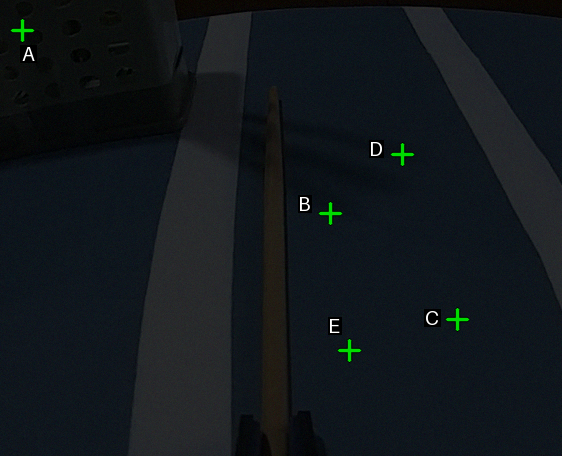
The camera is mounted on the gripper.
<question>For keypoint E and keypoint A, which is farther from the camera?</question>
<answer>Keypoint A.</answer>
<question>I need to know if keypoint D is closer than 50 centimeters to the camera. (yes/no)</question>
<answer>Yes.</answer>
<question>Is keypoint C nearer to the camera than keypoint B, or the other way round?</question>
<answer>Keypoint C.</answer>
